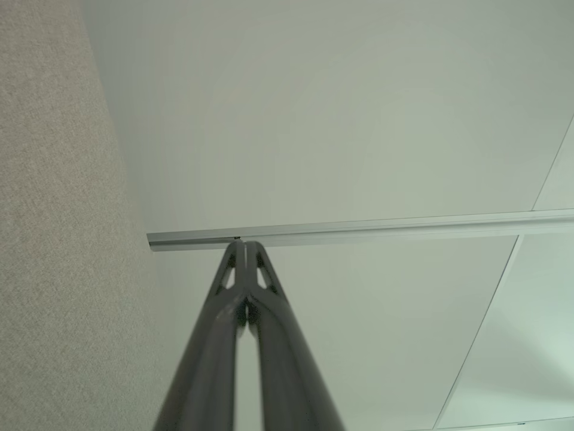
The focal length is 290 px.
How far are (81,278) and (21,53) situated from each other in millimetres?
175

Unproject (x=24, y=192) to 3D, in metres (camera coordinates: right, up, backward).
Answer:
(-0.175, 0.015, -0.172)

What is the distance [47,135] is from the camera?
0.649 feet

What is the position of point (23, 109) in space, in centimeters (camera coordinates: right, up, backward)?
(-18.0, 7.2, -17.4)

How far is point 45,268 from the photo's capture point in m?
0.19

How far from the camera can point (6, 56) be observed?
0.16 meters

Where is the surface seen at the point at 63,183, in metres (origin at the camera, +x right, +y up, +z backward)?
(-0.179, 0.026, -0.214)

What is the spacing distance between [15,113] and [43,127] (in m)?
0.03

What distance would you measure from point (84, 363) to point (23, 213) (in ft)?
0.44

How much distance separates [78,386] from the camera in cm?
21.3

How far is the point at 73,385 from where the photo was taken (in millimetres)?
207

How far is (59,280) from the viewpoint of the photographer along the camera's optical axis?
0.20 metres

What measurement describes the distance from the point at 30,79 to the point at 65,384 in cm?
22.6

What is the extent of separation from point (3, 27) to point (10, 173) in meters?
0.10

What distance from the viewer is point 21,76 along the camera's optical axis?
0.17 m

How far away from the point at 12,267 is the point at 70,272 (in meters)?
0.06

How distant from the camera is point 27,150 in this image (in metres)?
0.18

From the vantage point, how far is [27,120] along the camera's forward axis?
0.18 meters
